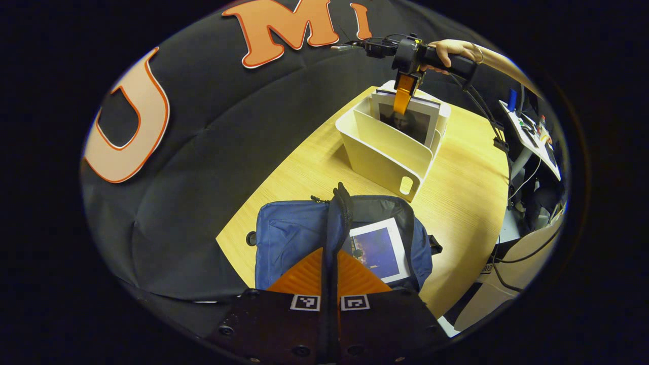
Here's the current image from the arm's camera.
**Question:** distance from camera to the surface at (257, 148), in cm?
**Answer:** 46.4 centimeters

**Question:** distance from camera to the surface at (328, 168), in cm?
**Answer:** 54.6 centimeters

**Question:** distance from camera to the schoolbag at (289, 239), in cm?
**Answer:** 33.7 centimeters

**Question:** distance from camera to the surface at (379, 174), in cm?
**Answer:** 40.9 centimeters

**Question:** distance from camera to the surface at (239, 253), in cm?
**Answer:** 46.1 centimeters

